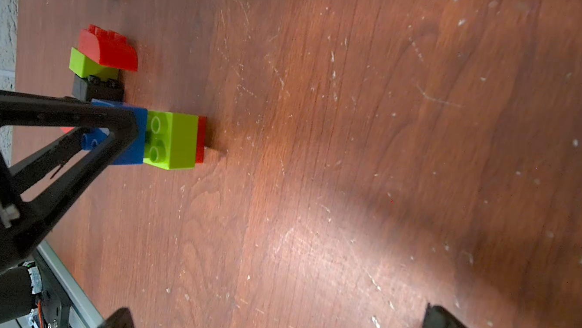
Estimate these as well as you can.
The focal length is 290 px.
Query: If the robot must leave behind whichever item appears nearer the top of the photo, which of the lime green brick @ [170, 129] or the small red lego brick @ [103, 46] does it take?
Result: the lime green brick
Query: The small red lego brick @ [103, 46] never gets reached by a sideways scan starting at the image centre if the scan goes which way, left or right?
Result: right
